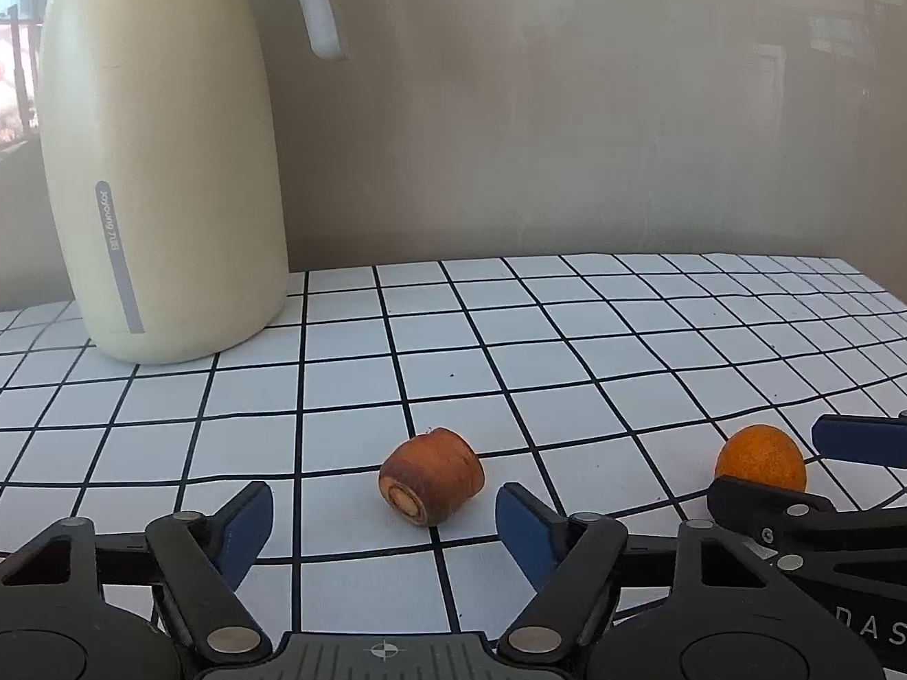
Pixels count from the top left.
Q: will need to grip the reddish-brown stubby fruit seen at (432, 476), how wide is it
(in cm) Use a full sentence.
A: The width of the reddish-brown stubby fruit seen at (432, 476) is 3.4 centimeters.
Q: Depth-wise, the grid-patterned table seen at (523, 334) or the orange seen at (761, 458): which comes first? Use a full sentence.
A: Between the grid-patterned table seen at (523, 334) and the orange seen at (761, 458), the one closer to the camera is the orange.
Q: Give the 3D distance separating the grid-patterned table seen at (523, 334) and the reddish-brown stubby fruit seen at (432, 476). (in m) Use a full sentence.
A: Measured point to point, the grid-patterned table seen at (523, 334) and the reddish-brown stubby fruit seen at (432, 476) are 0.143 meters apart.
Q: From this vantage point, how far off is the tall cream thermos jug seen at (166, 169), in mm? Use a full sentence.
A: From where the picture was taken, the tall cream thermos jug seen at (166, 169) is about 209 millimeters away.
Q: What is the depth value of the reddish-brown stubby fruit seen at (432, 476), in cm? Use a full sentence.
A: From the viewpoint of this photo, the reddish-brown stubby fruit seen at (432, 476) is 15.9 centimeters away.
